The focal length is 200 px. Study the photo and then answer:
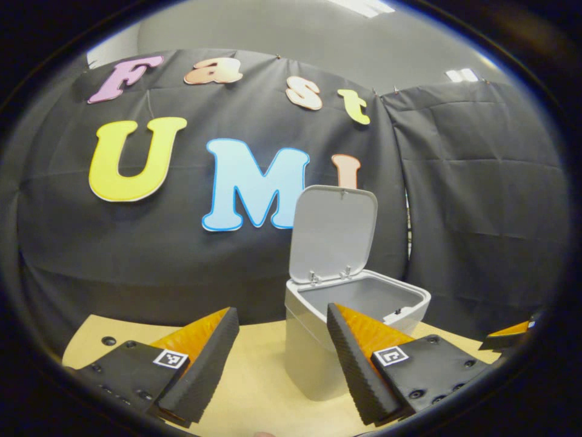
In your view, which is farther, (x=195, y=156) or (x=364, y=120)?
(x=364, y=120)

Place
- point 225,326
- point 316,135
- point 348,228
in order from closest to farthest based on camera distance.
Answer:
point 225,326 → point 348,228 → point 316,135

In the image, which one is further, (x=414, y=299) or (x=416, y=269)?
(x=416, y=269)

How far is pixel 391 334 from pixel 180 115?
71.0cm

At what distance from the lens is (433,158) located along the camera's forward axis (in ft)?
2.443

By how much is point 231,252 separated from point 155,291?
28.1 cm

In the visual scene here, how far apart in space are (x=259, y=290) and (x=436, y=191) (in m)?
0.921

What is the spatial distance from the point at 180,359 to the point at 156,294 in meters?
0.551

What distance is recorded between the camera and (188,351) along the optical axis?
0.213ft

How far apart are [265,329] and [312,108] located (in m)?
0.933

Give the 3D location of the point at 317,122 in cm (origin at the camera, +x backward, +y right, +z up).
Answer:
(-69.4, 11.4, 44.0)

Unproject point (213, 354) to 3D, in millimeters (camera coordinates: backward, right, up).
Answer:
(-70, -38, -78)

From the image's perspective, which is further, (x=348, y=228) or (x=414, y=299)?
(x=348, y=228)

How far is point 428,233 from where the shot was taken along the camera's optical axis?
2.472 ft

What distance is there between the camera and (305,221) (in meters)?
0.335

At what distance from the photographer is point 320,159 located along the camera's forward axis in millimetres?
684

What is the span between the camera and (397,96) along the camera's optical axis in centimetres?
87.5

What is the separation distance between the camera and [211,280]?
51.9cm

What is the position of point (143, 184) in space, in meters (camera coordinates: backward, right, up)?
(-0.424, -0.408, 0.115)

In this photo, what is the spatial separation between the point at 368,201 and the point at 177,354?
415 millimetres

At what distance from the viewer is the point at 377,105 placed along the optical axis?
3.062 feet

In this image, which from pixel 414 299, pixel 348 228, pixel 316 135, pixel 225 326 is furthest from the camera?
pixel 316 135

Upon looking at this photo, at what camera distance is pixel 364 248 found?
15.95 inches
